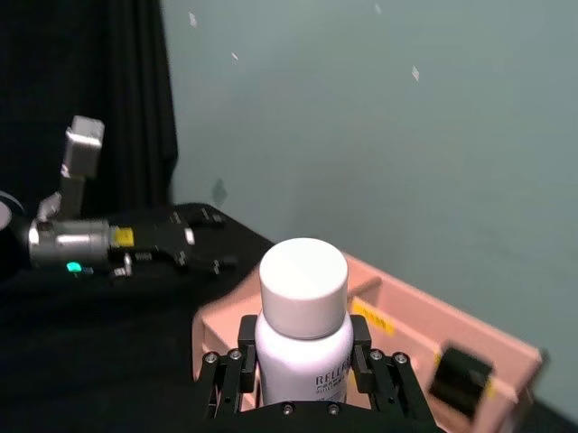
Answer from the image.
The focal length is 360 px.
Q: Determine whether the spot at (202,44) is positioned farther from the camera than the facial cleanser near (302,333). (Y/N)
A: Y
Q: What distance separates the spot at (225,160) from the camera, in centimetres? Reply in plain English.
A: Measured from the camera, the spot at (225,160) is 87.4 centimetres away.
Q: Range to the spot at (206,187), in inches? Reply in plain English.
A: Measured from the camera, the spot at (206,187) is 38.0 inches away.
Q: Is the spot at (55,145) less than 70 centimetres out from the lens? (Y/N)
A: N
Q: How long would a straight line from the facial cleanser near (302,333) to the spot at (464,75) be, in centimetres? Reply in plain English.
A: The distance of the facial cleanser near (302,333) from the spot at (464,75) is about 44.3 centimetres.
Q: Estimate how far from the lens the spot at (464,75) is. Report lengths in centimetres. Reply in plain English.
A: From the lens, the spot at (464,75) is about 44.4 centimetres away.
